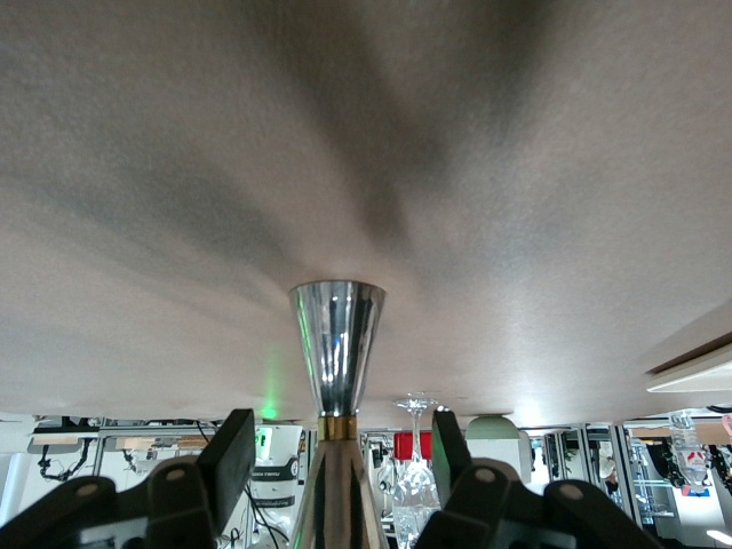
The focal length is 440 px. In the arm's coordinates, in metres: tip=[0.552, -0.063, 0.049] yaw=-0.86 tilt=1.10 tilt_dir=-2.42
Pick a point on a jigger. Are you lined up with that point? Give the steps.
Jigger: at (336, 311)
Where the gripper would land if lowered straight down: (341, 442)
Error right in the image ≈ 0.000 m
Error up in the image ≈ 0.013 m
Image right, in the arm's axes = (cos(yaw), sin(yaw)) = (cos(-0.86), sin(-0.86)) = (0.652, -0.758)
Image up, in the arm's axes = (-sin(yaw), cos(yaw)) = (0.758, 0.652)
Move = error right × image right + error up × image up = 0.000 × (0.652, -0.758) + 0.013 × (0.758, 0.652) = (0.010, 0.008) m
Goal = tip + move = (0.552, -0.063) + (0.010, 0.008) = (0.562, -0.055) m
Length of the move = √(0.010² + 0.008²) = 0.013 m
Lined up (within 0.02 m)? 0.013 < 0.02, so yes
